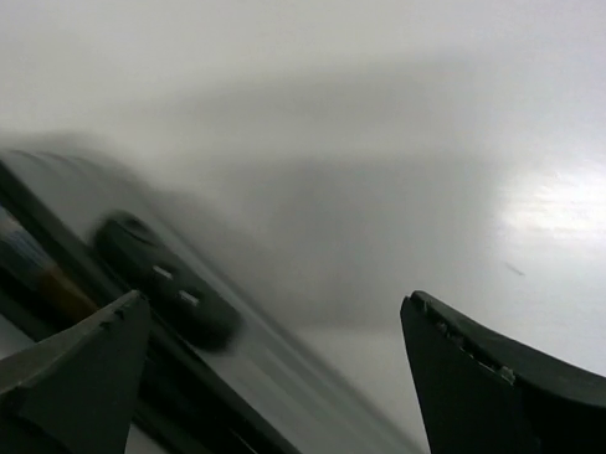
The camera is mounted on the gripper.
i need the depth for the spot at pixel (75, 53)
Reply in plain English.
30.5 centimetres from the camera.

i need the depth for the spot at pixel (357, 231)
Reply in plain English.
26.9 centimetres from the camera.

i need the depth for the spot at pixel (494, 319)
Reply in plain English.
25.5 centimetres from the camera.

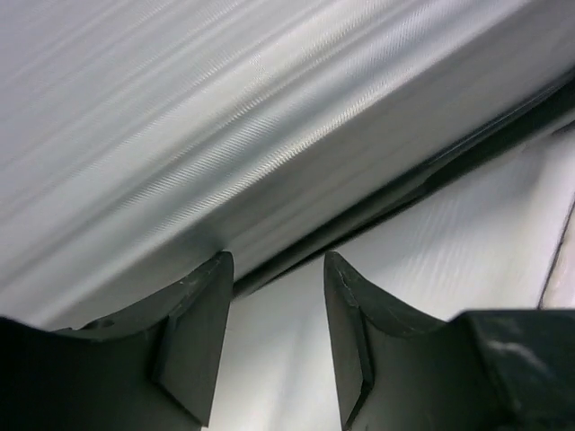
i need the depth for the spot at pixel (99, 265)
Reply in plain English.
13.7 centimetres from the camera.

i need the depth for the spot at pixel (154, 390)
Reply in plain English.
6.8 centimetres from the camera.

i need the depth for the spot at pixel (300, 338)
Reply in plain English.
30.8 centimetres from the camera.

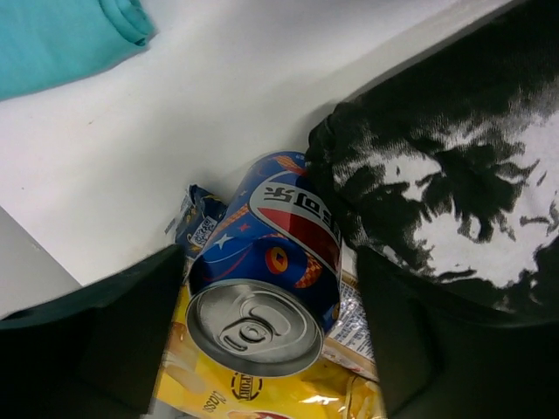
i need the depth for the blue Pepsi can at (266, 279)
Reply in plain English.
11.8 centimetres from the camera.

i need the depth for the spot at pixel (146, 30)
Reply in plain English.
17.3 centimetres from the camera.

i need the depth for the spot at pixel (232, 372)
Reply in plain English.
25.4 centimetres from the camera.

